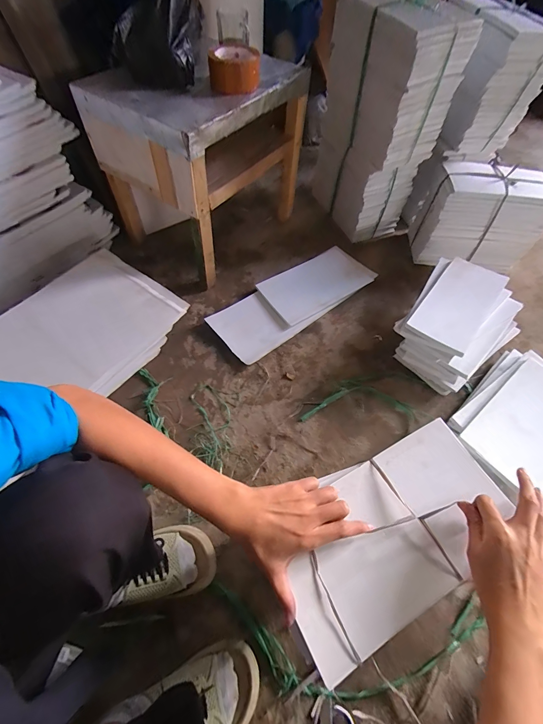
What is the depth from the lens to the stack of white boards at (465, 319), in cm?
74.8
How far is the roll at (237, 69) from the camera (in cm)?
65.8
